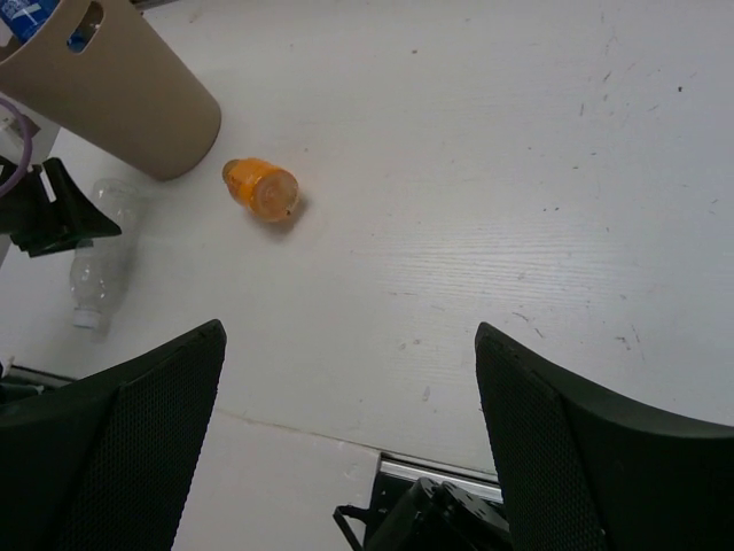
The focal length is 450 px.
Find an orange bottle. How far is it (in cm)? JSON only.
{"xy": [260, 186], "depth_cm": 49.6}
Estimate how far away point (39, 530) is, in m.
0.069
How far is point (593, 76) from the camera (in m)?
0.469
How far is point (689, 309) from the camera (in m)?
0.371
